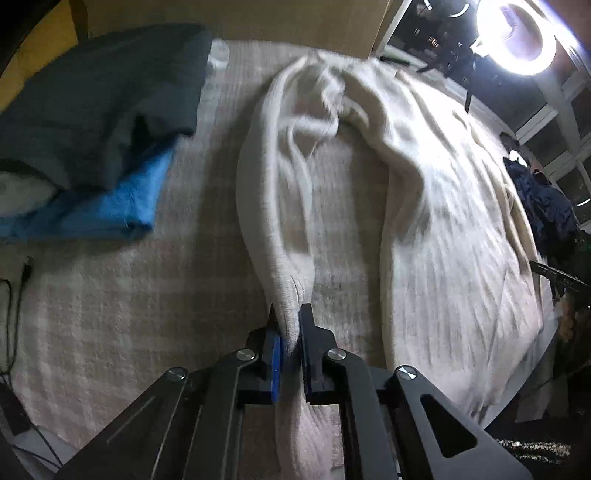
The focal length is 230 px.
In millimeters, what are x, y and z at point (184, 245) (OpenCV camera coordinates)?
(-65, -2, 126)

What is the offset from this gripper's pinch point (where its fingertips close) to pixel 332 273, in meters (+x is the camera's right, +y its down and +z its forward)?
(0.026, -0.019, 0.010)

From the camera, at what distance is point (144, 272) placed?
11.5 cm

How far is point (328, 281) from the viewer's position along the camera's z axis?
13.9 centimetres

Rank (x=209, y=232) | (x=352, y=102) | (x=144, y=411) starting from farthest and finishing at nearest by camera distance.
1. (x=352, y=102)
2. (x=209, y=232)
3. (x=144, y=411)

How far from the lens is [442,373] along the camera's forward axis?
0.443 feet

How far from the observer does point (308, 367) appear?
74 millimetres

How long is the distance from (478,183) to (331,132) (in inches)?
9.05

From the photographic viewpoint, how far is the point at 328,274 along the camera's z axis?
14.0 cm

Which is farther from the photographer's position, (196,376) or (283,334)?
(283,334)

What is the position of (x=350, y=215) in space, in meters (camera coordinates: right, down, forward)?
(0.042, -0.024, 0.157)

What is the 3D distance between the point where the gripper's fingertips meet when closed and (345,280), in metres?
0.039

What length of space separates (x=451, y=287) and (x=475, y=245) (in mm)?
72

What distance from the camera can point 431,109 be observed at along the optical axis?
26.2 centimetres

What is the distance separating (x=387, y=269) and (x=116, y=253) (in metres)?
0.181

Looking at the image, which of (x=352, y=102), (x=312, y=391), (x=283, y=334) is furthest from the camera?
(x=352, y=102)

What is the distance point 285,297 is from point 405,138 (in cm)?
20.7

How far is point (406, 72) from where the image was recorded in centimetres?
31.0

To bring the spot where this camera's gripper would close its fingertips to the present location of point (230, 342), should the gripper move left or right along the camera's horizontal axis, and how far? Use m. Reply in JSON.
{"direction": "left", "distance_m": 0.034}

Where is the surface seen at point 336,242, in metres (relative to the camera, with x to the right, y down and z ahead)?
(0.029, -0.004, 0.148)

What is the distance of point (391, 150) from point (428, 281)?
0.380 ft

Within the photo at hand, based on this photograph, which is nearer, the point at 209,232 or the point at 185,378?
the point at 185,378

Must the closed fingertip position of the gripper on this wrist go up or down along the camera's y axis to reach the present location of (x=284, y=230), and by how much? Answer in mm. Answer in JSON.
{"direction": "up", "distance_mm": 45}

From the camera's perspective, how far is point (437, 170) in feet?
0.659

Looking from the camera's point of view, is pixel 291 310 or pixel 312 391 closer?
pixel 312 391

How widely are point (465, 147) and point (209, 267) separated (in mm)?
386

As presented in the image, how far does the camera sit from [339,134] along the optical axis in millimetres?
185
